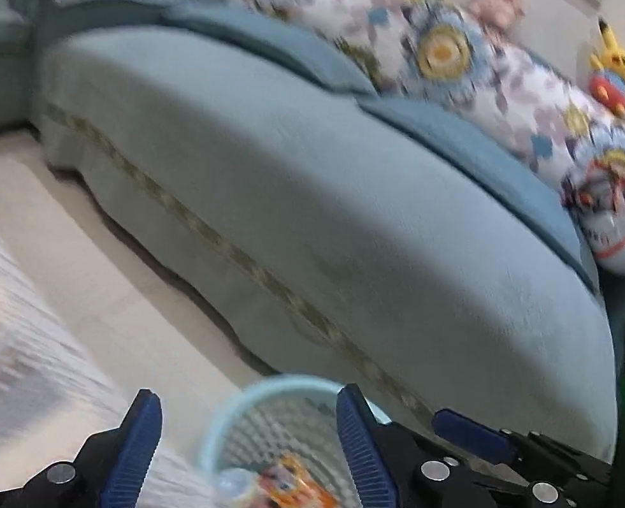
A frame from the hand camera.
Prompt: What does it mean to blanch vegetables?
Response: Boil briefly, then cool in iced water

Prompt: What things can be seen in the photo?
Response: Sofa, cushions, soft toys, basket, orange packet, gripper

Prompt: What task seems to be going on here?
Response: The gripper seems to be putting rubbish into a bin.

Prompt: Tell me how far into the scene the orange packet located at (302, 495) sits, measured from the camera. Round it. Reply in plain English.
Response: Close to 45 centimetres.

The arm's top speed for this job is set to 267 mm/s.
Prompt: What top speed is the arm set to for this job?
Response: The arm's top speed is set to 267 mm/s.

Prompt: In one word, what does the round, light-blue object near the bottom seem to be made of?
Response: Plastic

